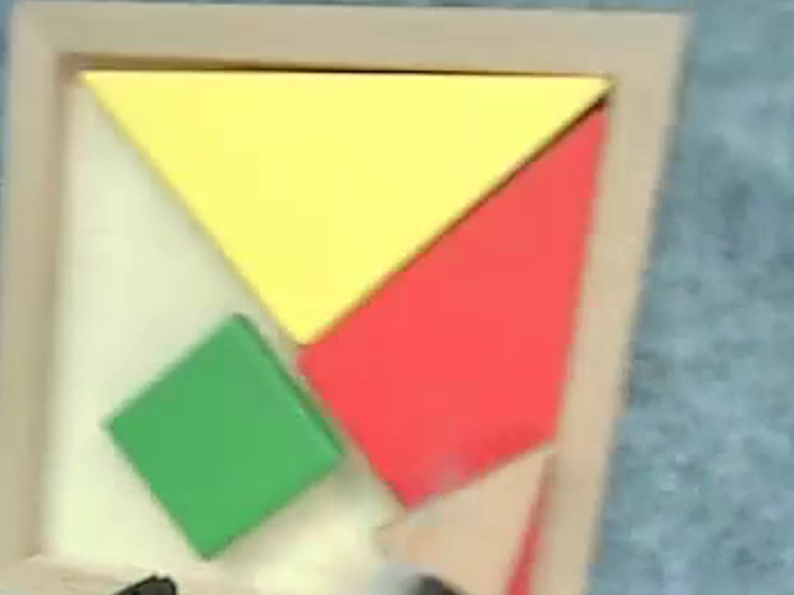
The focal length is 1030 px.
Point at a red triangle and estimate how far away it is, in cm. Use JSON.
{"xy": [487, 338], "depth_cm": 18.3}
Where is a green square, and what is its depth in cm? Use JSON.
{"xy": [224, 434], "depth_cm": 19.7}
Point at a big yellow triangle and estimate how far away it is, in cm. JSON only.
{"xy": [350, 169], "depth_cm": 18.4}
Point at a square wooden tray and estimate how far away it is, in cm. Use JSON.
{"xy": [26, 306], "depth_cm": 20.8}
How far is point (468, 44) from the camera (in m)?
0.177
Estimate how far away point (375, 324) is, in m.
0.188
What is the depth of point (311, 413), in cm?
19.3
